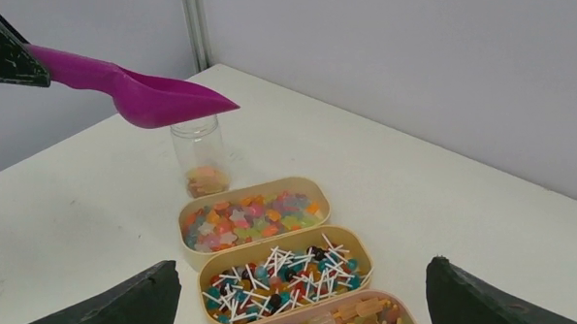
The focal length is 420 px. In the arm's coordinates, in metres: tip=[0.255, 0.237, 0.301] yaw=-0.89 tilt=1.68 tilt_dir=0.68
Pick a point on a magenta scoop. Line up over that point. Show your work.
Magenta scoop: at (160, 102)
Spot straight below the gripper: below the image
Gap right in the image ≈ -0.120 m
Gap up in the image ≈ 0.219 m
Image right, in the arm's axes = (cos(yaw), sin(yaw)) = (cos(-0.89), sin(-0.89)) = (0.629, -0.777)
Image up, in the arm's axes = (-sin(yaw), cos(yaw)) = (0.777, 0.629)
Move = gap right × image right + gap up × image up = -0.120 × (0.629, -0.777) + 0.219 × (0.777, 0.629) = (0.095, 0.231) m
Target = tip + move = (0.255, 0.237) + (0.095, 0.231) = (0.350, 0.468) m
Distance to move = √(0.095² + 0.231²) = 0.250 m
Lined up already (within 0.02 m)? 0.250 ≥ 0.02, so no
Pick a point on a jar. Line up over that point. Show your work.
Jar: at (197, 134)
Spot straight below the gripper: below the image
Gap right in the image ≈ -0.140 m
Gap up in the image ≈ 0.361 m
Image right, in the arm's axes = (cos(yaw), sin(yaw)) = (cos(-0.89), sin(-0.89)) = (0.629, -0.777)
Image up, in the arm's axes = (-sin(yaw), cos(yaw)) = (0.777, 0.629)
Move = gap right × image right + gap up × image up = -0.140 × (0.629, -0.777) + 0.361 × (0.777, 0.629) = (0.192, 0.336) m
Target = tip + move = (0.255, 0.237) + (0.192, 0.336) = (0.447, 0.573) m
Distance to move = √(0.192² + 0.336²) = 0.387 m
Lined up already (within 0.02 m)? 0.387 ≥ 0.02, so no
